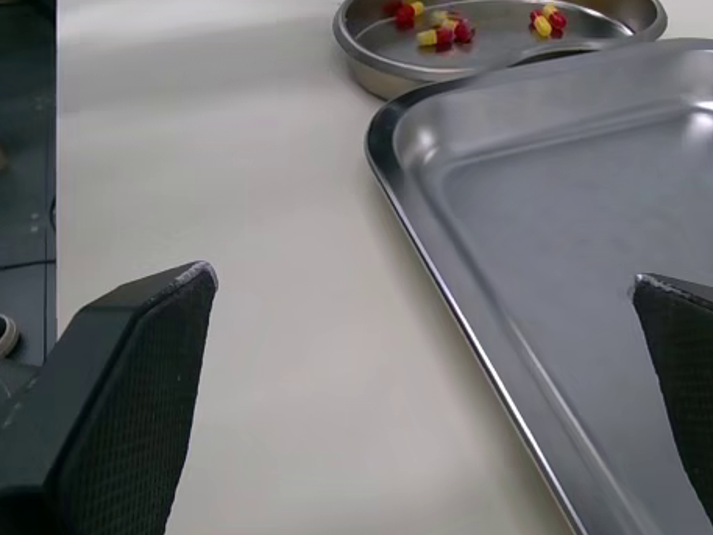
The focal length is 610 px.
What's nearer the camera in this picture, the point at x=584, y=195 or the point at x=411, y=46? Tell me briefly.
The point at x=584, y=195, I think.
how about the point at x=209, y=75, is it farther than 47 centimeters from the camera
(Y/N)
N
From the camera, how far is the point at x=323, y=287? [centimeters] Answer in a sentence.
The point at x=323, y=287 sits about 21.2 centimeters away.
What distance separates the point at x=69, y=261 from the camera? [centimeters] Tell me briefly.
Approximately 23.1 centimeters.
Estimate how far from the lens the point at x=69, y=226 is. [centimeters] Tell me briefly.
Depth: 24.4 centimeters.
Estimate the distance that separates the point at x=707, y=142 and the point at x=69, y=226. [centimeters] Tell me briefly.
27.9 centimeters or so.
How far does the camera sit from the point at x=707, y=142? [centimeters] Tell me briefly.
Approximately 26.7 centimeters.
